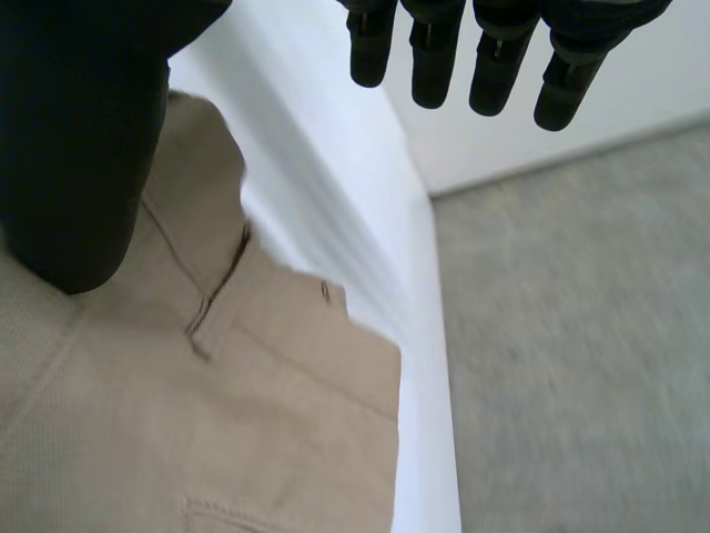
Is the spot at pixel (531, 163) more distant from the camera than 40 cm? yes
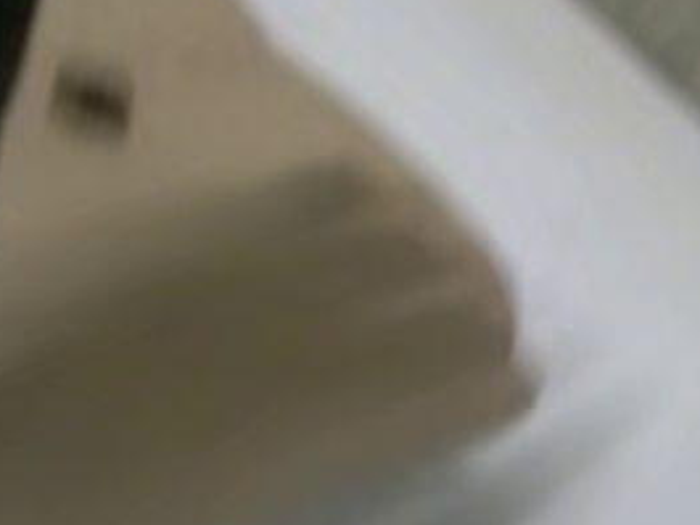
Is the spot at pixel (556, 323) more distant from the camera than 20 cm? yes
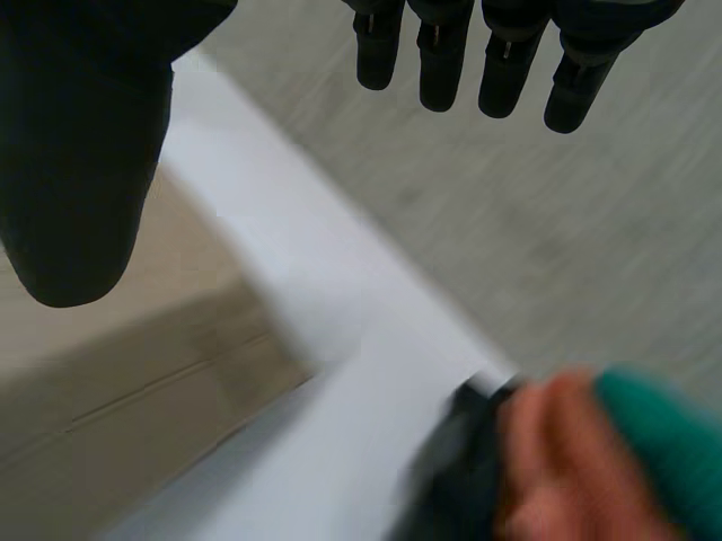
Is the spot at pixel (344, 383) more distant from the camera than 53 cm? no
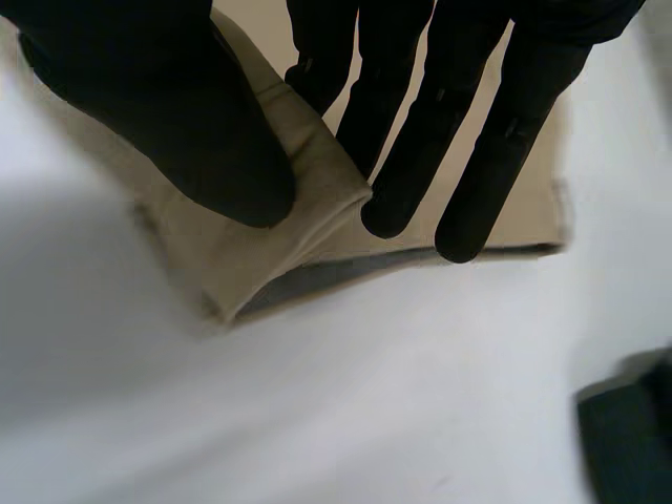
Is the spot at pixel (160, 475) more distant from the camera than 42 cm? no
